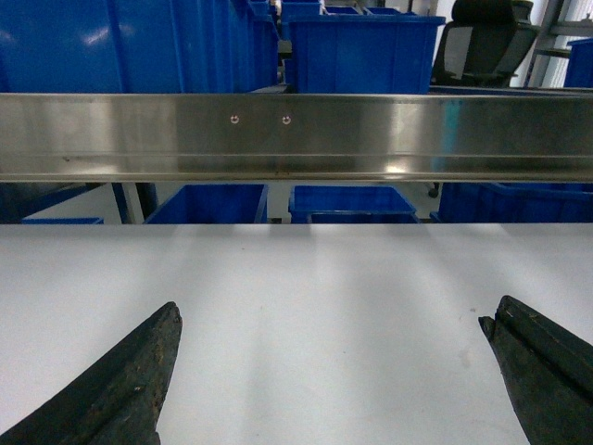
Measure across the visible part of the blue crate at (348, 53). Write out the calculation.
Physical size ≈ 31.1 cm
Opposite edges: (293, 53), (432, 53)
Size in the image = 432 - 293 = 139 px
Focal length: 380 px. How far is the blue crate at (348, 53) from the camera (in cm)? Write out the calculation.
Depth = focal length · physical size / size in the image = 380 · 31.1 / 139 = 85.0 cm
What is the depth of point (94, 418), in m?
0.065
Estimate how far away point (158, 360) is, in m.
0.086
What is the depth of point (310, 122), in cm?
42.1
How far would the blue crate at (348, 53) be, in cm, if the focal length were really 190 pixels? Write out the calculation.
Depth = focal length · physical size / size in the image = 190 · 31.1 / 139 = 42.5 cm
